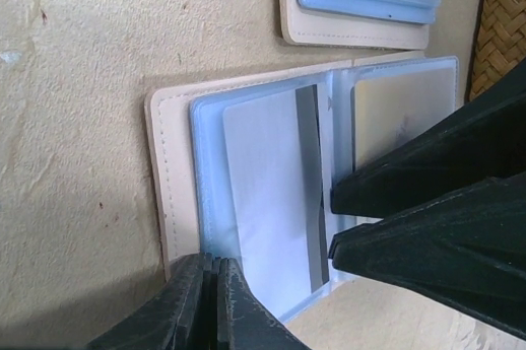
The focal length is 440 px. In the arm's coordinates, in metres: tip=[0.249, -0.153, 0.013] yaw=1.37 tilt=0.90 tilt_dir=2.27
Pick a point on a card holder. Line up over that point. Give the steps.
Card holder: pixel (161, 181)
Going straight down, the gripper lands at: (197, 257)
Offset right in the image ≈ -0.016 m
Offset up in the image ≈ 0.030 m
Image right, in the arm's axes = (cos(yaw), sin(yaw)) = (cos(1.37), sin(1.37)) = (0.199, 0.980)
Image up, in the arm's axes = (-sin(yaw), cos(yaw)) = (-0.980, 0.199)
Move = offset right × image right + offset up × image up = -0.016 × (0.199, 0.980) + 0.030 × (-0.980, 0.199) = (-0.033, -0.010) m
New position = tip + move = (0.249, -0.153) + (-0.033, -0.010) = (0.216, -0.163) m
Distance to move = √((-0.033)² + (-0.010)²) = 0.034 m
Lined up to begin with (within 0.02 m)? 0.034 ≥ 0.02, so no
